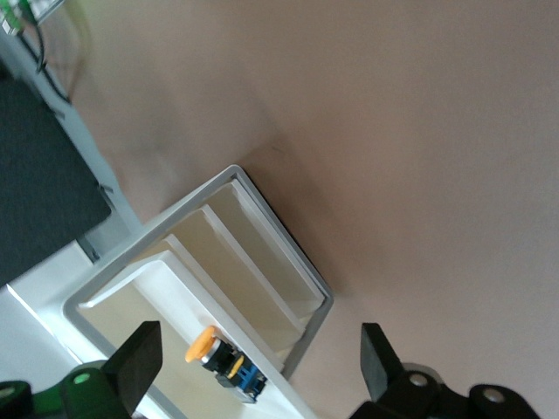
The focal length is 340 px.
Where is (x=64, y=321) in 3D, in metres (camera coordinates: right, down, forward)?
(-0.216, 0.107, 0.332)

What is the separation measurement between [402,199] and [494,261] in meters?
0.12

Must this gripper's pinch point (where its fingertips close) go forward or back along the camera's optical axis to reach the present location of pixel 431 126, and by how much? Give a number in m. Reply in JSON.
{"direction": "forward", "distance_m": 0.159}

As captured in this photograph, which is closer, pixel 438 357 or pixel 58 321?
pixel 58 321

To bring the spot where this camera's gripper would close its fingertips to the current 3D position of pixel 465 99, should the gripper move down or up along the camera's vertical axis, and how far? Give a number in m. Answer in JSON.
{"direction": "up", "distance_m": 0.162}

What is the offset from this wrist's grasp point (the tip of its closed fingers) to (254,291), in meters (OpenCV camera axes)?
(-0.032, 0.059, 0.357)

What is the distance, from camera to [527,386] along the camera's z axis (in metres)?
0.45

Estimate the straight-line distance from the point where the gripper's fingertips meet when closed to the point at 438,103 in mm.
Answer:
266

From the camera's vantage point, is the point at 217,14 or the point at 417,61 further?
the point at 217,14

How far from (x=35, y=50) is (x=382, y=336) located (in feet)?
2.66

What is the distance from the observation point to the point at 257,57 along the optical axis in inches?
15.21

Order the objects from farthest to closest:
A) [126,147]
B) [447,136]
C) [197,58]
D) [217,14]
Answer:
[126,147] → [197,58] → [217,14] → [447,136]

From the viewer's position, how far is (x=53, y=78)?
67.8cm

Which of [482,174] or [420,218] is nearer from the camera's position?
[482,174]

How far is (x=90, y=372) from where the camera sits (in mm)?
106

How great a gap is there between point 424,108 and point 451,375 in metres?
0.42

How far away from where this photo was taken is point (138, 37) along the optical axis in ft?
1.56

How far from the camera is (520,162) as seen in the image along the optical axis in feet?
0.98

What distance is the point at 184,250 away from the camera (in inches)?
16.58

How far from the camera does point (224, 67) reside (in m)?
0.42

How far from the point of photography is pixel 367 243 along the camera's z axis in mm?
459

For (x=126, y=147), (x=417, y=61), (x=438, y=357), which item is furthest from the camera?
(x=126, y=147)

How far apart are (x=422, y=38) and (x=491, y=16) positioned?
50 millimetres

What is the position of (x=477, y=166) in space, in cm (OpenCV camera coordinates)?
(18.6, -4.5, 32.0)

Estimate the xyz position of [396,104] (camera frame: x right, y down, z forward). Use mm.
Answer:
(111, -107, 330)

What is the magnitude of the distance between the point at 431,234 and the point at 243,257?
9.79 inches

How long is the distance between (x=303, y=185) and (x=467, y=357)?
1.106ft
